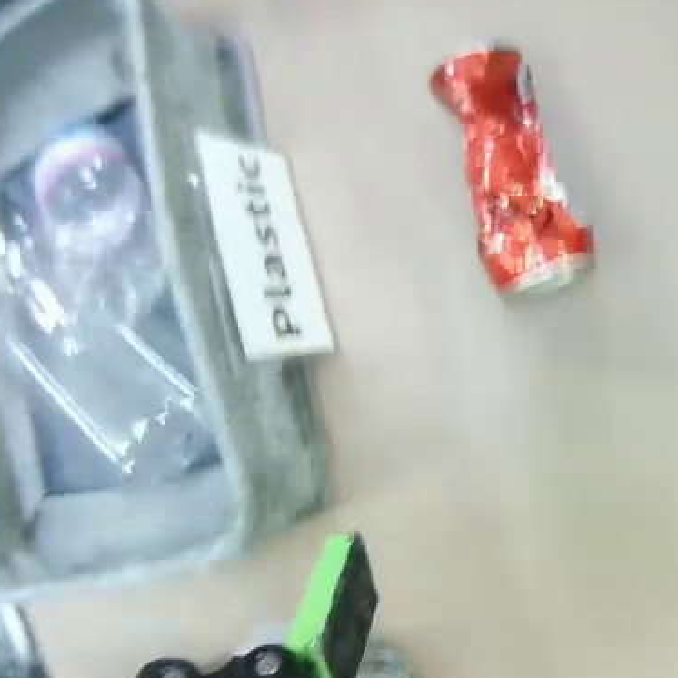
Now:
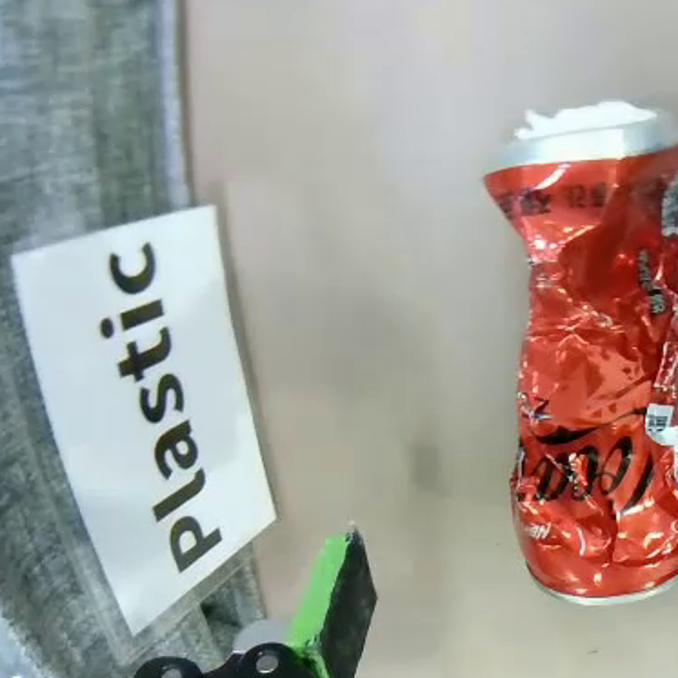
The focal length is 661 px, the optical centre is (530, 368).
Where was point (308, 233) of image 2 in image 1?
[340, 166]
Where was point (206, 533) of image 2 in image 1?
[292, 326]
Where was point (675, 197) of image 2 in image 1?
[522, 81]
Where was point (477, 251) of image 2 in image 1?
[434, 153]
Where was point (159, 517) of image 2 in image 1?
[266, 296]
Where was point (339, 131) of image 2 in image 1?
[351, 111]
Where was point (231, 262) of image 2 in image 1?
[295, 193]
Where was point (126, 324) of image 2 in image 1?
[248, 190]
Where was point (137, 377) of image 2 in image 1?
[254, 220]
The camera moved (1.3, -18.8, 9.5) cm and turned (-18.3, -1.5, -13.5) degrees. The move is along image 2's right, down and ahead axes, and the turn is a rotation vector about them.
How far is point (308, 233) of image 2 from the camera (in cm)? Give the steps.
Same point in image 1: (340, 166)
Lens distortion: too large to triangulate
Estimated depth ~ 18.9 cm
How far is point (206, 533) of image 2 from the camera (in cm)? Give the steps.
Same point in image 1: (292, 326)
Lens distortion: too large to triangulate
Estimated depth ~ 18.3 cm
